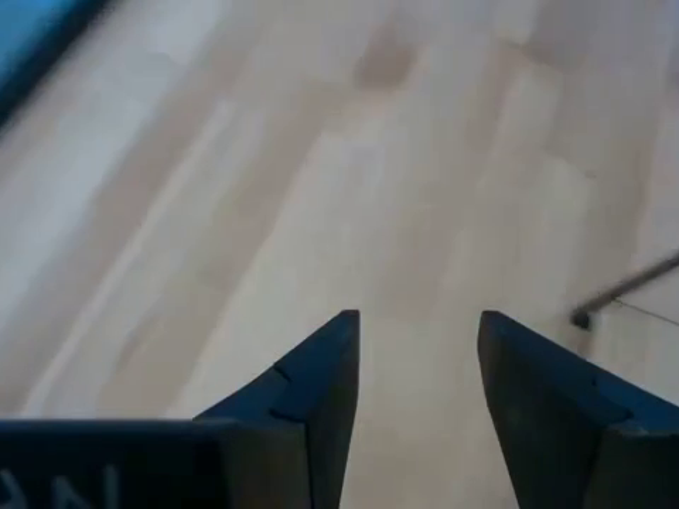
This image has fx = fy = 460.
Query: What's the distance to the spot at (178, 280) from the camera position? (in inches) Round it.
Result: ~14 inches
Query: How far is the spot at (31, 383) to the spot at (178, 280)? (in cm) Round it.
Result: ~12 centimeters
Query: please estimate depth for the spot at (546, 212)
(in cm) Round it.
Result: ~37 centimeters
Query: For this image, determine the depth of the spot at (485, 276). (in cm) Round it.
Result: ~35 centimeters
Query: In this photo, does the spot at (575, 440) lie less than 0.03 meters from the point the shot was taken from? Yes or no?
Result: no
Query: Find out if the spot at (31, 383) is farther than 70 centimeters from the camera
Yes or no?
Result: no
